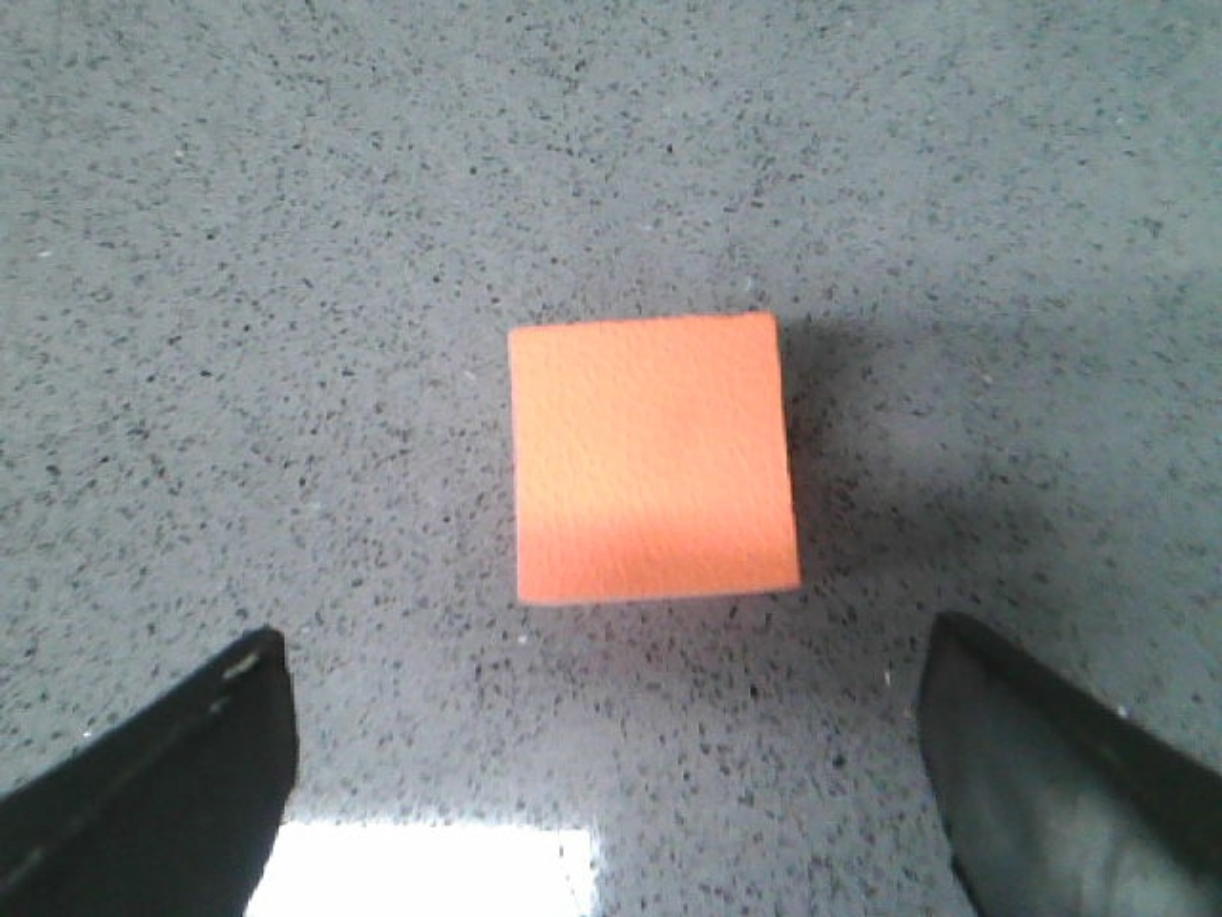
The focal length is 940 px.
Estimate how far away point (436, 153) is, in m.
0.287
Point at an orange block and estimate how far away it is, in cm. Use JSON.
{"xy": [655, 491], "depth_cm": 20.1}
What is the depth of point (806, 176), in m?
0.281
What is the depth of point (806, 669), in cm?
25.1
